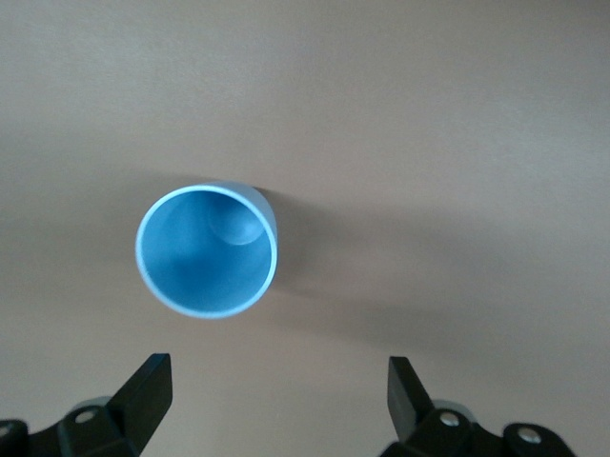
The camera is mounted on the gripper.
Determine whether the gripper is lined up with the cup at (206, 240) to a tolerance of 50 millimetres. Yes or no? no
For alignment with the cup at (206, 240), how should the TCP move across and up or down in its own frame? left 6.7 centimetres and up 3.7 centimetres
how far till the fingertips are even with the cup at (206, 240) 12.9 centimetres
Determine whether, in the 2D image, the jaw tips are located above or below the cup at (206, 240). below
